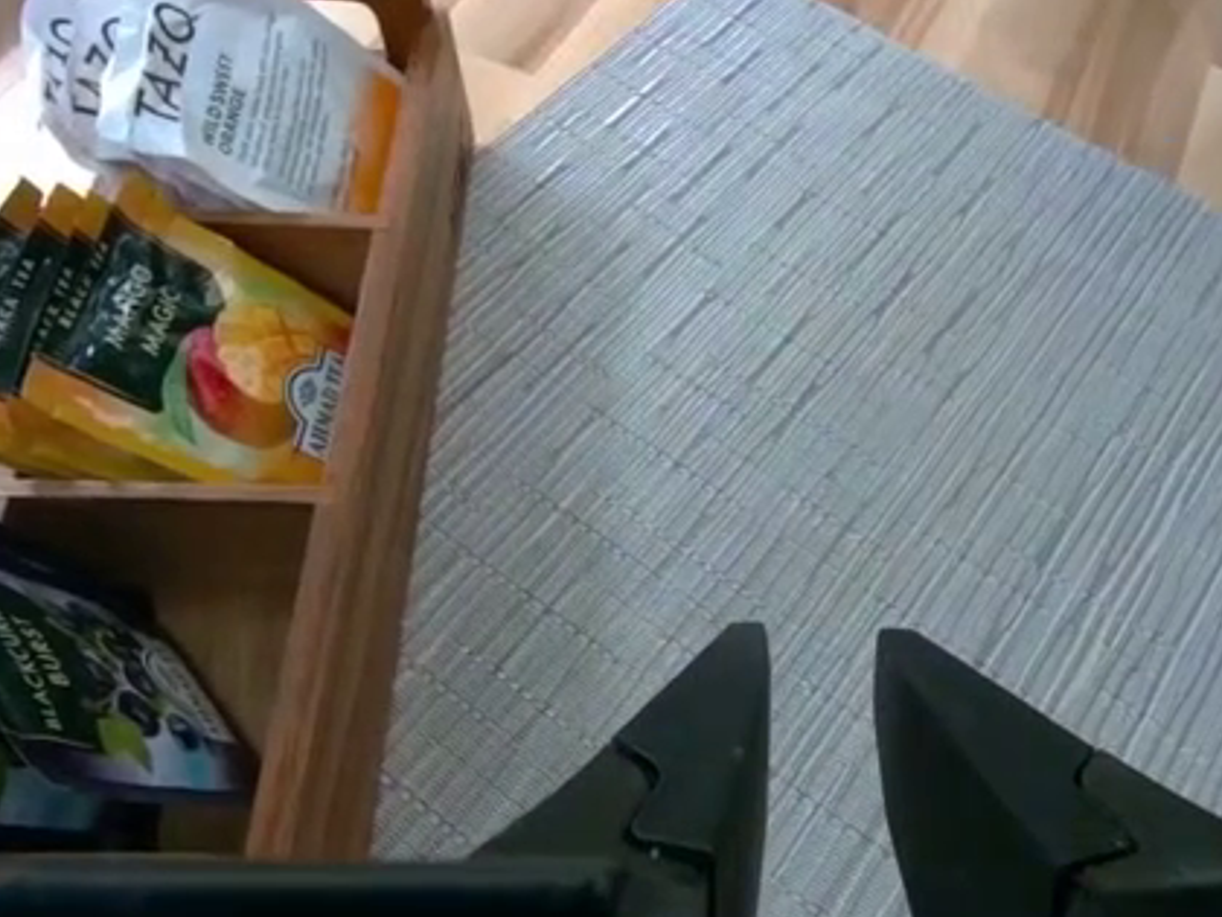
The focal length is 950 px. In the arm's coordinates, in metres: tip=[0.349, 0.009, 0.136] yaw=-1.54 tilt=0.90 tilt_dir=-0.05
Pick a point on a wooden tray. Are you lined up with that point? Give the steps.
Wooden tray: at (382, 417)
Spot straight below the gripper: (740, 881)
Gap right in the picture ≈ -0.091 m
Gap up in the picture ≈ 0.097 m
Picture right, in the arm's axes = (cos(yaw), sin(yaw)) = (cos(-1.54), sin(-1.54)) = (0.031, -1.000)
Picture up, in the arm's axes = (-sin(yaw), cos(yaw)) = (1.000, 0.031)
Move = gap right × picture right + gap up × picture up = -0.091 × (0.031, -1.000) + 0.097 × (1.000, 0.031) = (0.094, 0.094) m
Goal = tip + move = (0.349, 0.009) + (0.094, 0.094) = (0.443, 0.103) m
Length of the move = √(0.094² + 0.094²) = 0.133 m
Lined up (within 0.02 m)? 0.133 ≥ 0.02, so no
